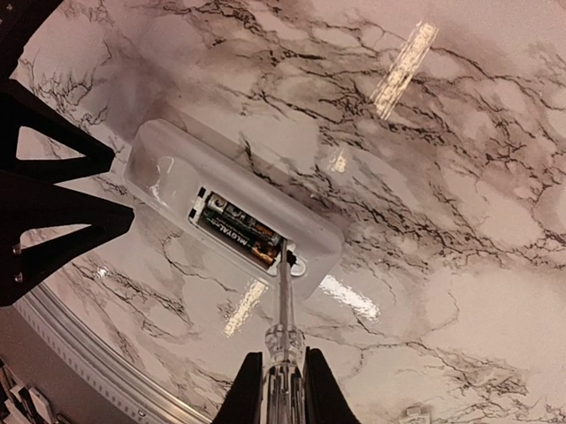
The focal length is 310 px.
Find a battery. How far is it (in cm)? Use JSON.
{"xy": [217, 203], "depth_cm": 15.3}
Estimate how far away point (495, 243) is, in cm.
13.8
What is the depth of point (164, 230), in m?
0.193
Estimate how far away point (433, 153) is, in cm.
13.7
